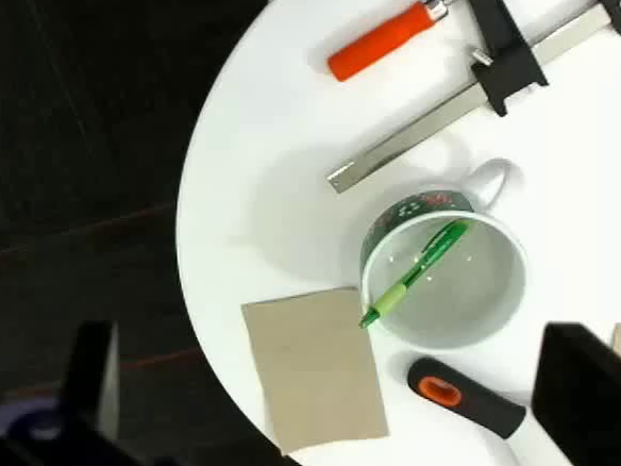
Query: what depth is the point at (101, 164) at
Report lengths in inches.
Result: Its depth is about 54.9 in.
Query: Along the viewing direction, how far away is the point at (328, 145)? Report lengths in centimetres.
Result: Somewhere near 64.2 cm.
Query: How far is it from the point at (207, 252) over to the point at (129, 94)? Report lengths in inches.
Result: About 29.6 in apart.
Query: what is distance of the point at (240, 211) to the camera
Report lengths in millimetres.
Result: Roughly 662 mm.
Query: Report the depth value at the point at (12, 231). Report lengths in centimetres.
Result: Estimated at 144.2 cm.
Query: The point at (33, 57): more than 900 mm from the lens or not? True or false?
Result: True.
